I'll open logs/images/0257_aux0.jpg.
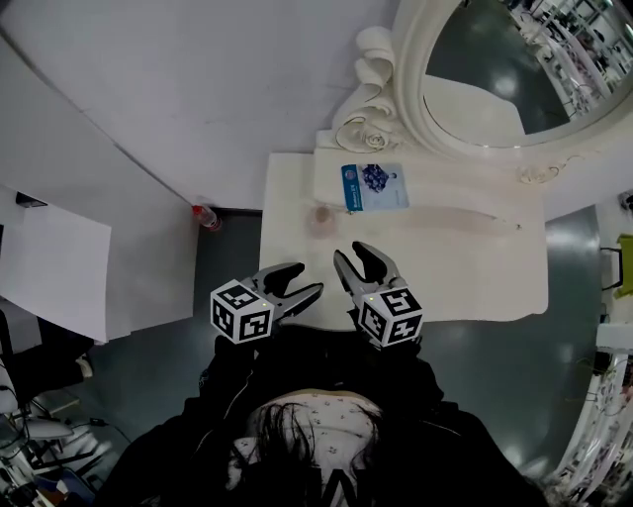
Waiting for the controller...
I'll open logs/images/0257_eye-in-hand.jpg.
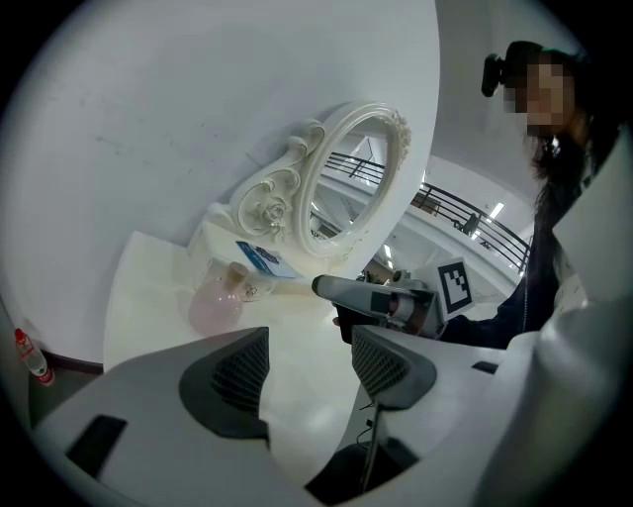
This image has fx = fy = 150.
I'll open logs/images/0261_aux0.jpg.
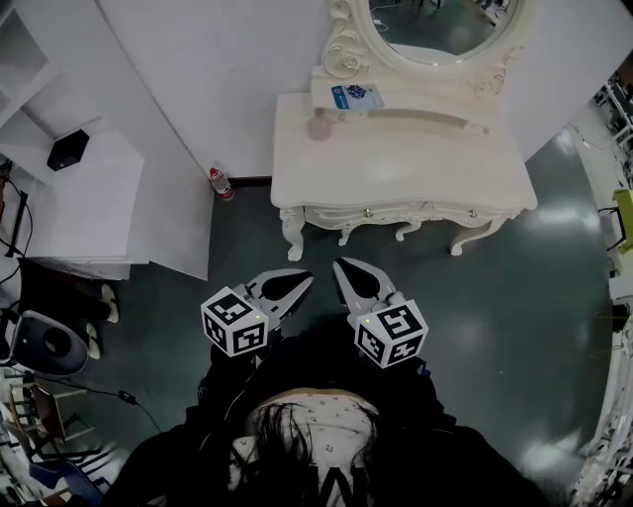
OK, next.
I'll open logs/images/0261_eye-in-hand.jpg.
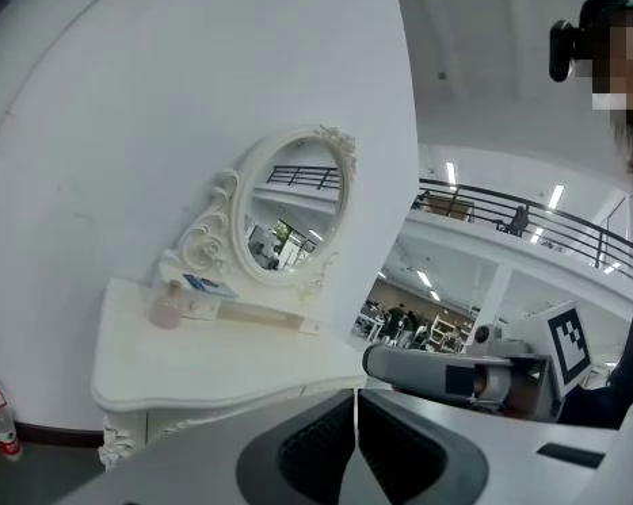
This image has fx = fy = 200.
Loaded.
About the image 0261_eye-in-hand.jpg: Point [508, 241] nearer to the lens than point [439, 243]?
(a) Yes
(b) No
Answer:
(a) Yes
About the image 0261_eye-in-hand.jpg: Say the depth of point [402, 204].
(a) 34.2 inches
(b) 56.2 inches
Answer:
(b) 56.2 inches
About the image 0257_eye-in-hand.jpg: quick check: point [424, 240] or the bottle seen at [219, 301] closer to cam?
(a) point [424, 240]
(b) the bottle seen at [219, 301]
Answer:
(b) the bottle seen at [219, 301]
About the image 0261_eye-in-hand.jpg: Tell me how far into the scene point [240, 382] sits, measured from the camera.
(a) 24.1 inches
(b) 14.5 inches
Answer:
(b) 14.5 inches
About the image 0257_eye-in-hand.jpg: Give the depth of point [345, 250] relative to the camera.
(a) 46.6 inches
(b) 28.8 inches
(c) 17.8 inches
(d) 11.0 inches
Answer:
(b) 28.8 inches
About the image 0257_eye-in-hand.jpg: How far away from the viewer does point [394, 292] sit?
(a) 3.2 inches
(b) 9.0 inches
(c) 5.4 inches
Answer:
(c) 5.4 inches
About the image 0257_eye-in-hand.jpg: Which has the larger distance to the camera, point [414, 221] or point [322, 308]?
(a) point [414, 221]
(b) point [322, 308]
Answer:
(a) point [414, 221]
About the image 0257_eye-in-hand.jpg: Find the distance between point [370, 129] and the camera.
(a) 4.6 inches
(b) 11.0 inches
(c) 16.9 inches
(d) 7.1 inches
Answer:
(c) 16.9 inches
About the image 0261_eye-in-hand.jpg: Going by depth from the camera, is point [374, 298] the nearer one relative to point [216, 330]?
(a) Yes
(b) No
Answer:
(b) No
